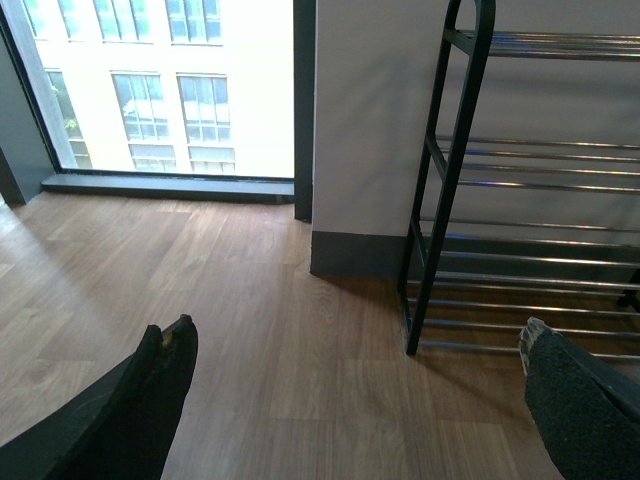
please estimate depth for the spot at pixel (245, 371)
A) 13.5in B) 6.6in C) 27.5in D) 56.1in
C) 27.5in

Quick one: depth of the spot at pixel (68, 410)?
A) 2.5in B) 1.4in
A) 2.5in

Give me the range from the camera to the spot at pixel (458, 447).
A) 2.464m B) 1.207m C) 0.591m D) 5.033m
C) 0.591m

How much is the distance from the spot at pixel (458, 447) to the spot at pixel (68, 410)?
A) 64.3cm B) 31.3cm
A) 64.3cm

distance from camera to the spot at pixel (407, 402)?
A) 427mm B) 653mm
B) 653mm

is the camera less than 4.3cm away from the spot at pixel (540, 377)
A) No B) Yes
A) No

